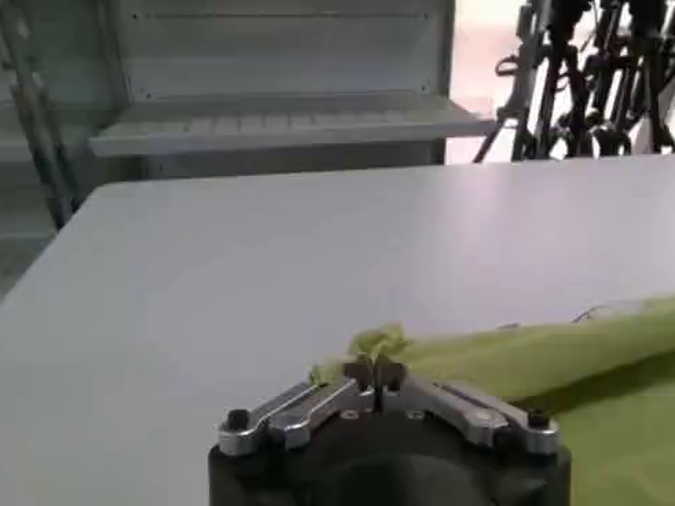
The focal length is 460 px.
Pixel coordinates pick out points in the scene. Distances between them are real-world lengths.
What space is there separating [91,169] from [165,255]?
0.715m

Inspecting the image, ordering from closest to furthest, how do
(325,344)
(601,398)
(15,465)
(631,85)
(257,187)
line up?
(15,465) → (601,398) → (325,344) → (257,187) → (631,85)

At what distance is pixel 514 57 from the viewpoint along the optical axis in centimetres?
134.9

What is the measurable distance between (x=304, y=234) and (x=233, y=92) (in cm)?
100.6

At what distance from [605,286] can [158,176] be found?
124.6cm

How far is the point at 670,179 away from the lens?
0.559 metres

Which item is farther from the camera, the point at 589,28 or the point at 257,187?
the point at 589,28

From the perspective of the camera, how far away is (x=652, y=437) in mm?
216

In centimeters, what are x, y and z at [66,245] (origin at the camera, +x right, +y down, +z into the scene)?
(-24.4, -0.7, 41.1)

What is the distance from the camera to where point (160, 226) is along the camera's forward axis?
44.4cm

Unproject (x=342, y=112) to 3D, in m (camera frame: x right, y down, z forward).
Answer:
(0.014, -0.357, 1.155)

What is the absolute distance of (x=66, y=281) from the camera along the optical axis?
1.174ft

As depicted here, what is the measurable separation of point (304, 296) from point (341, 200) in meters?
0.189

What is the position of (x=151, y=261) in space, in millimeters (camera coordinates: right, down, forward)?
(-156, 8, 383)

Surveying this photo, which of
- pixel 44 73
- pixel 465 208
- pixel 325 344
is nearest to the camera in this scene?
pixel 325 344

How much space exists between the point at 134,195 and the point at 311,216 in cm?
20.9

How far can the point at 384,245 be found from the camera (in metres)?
0.409

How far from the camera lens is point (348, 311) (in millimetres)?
322

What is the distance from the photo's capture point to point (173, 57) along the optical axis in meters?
1.227

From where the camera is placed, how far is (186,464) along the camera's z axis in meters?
0.216

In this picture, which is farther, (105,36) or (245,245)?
(105,36)

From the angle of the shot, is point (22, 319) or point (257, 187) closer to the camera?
point (22, 319)

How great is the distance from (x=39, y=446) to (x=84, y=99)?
3.105ft
